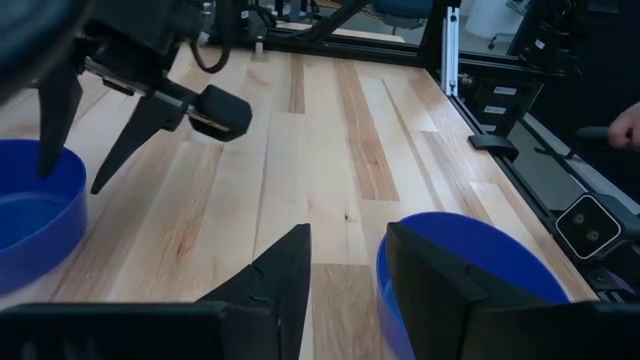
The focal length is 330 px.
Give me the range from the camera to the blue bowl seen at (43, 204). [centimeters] about 25.7 centimetres
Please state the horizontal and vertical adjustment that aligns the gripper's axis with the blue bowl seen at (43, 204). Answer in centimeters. left 23.4 centimetres / down 4.8 centimetres
